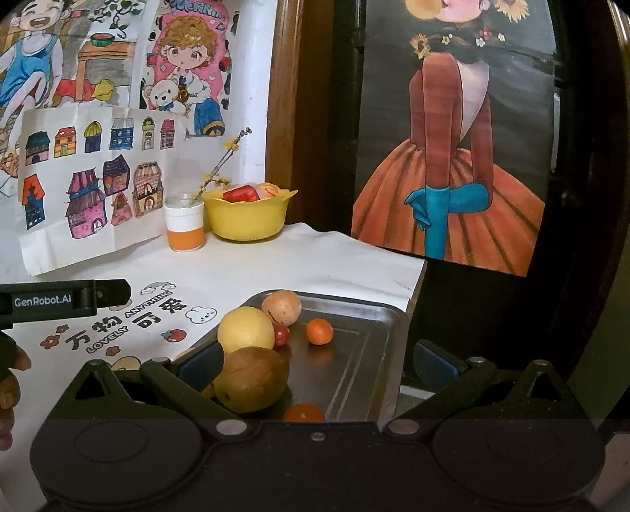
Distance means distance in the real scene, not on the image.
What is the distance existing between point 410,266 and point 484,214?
0.398 m

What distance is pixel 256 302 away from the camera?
1.241 feet

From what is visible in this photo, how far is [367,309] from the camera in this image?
0.359 meters

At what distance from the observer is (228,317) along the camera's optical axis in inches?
10.70

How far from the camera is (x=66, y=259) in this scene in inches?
13.65

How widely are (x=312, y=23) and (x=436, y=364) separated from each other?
2.810 ft

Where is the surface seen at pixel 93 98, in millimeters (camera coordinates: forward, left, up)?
(315, 368, 285)

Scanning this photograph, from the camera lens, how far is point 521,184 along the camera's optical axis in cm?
67.6

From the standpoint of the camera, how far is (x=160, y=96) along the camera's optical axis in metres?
0.443

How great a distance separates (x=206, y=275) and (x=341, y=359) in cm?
28.4

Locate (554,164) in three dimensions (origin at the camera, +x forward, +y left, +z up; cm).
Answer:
(60.9, -69.2, 31.4)

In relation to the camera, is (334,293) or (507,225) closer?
(334,293)

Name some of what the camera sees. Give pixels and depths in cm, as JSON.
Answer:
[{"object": "cherry tomato", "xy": [282, 335], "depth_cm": 29.7}, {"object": "tan round fruit", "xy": [282, 307], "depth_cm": 32.1}, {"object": "brown kiwi", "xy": [252, 378], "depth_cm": 19.9}, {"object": "metal tray", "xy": [394, 315], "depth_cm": 34.1}, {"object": "small orange", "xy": [320, 332], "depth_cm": 30.0}, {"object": "yellow fruit", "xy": [246, 331], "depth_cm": 25.6}]

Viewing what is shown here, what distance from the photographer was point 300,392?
0.794 ft

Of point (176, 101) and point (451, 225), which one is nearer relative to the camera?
point (176, 101)

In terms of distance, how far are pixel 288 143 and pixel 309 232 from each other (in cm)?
23.2

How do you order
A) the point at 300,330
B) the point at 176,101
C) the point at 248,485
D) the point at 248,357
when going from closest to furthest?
the point at 248,485
the point at 248,357
the point at 300,330
the point at 176,101

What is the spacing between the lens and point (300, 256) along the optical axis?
1.830 feet
